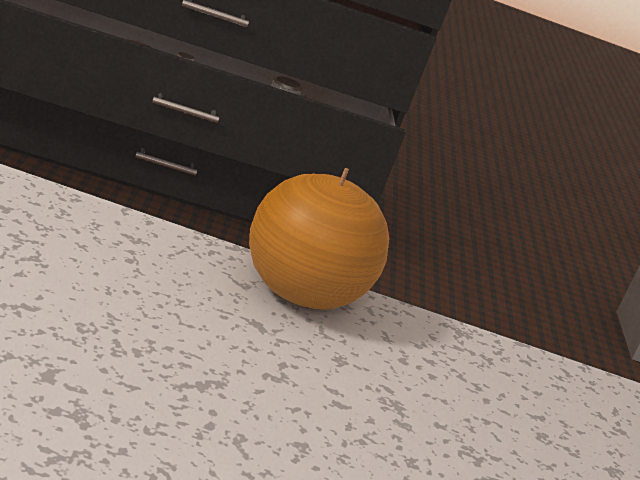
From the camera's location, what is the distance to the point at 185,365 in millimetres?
632

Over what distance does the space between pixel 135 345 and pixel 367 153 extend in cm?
157.4

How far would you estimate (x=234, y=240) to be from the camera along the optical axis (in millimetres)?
2304

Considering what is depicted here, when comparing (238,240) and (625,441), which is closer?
(625,441)

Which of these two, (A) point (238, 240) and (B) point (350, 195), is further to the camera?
(A) point (238, 240)

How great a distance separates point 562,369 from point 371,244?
0.16 m

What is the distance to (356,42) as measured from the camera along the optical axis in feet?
7.07

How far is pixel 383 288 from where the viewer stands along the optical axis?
2.34 meters

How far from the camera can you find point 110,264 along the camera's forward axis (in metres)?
0.70

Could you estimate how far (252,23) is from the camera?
84.11 inches

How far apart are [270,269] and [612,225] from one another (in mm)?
2500

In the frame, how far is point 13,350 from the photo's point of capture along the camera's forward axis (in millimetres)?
593

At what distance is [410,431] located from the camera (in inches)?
25.57

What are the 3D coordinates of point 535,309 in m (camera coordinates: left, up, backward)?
(-0.425, -0.137, -2.487)

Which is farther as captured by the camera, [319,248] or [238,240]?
[238,240]

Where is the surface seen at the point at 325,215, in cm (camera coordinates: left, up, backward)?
(-0.3, 1.3, -69.0)

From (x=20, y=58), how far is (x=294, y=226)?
1517mm

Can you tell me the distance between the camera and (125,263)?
704mm

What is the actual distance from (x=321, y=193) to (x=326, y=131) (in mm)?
1476

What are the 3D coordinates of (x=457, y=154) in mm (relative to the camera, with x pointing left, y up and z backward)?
(-345, 214, -3167)

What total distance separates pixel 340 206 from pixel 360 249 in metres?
0.03
